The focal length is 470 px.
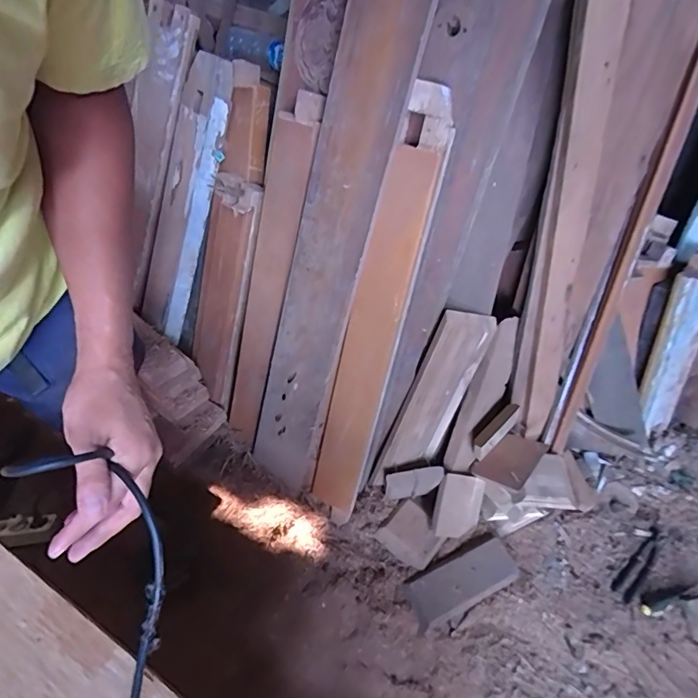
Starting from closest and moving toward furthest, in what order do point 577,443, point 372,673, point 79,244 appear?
point 79,244 → point 372,673 → point 577,443

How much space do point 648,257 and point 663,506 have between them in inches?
25.35

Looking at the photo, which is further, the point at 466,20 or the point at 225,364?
the point at 225,364

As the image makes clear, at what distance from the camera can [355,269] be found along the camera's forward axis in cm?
87.2

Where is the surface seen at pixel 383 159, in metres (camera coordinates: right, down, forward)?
(0.057, -0.317, 0.786)

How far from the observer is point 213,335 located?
120.2cm

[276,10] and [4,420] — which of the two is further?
[276,10]

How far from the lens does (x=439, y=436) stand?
1.116 meters

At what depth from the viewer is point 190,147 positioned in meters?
1.119

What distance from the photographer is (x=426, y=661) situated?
0.993 metres

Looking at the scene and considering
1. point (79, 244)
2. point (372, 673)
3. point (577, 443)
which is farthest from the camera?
point (577, 443)

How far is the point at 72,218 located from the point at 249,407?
30.34 inches

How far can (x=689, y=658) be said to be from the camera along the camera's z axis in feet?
3.335

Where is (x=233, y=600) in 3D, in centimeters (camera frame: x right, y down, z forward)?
(-25.7, 56.0, 104.6)

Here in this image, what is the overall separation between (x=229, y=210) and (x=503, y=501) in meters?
0.943

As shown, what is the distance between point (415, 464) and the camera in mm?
1106

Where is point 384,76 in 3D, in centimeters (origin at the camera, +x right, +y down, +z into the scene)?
(5.6, -43.2, 74.4)

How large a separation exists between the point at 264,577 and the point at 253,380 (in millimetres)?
447

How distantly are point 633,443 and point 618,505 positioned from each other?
6.58 inches

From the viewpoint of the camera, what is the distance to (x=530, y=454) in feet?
3.504

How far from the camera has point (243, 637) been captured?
101.8 centimetres

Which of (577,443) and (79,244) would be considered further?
(577,443)

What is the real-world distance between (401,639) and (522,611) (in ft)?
0.924
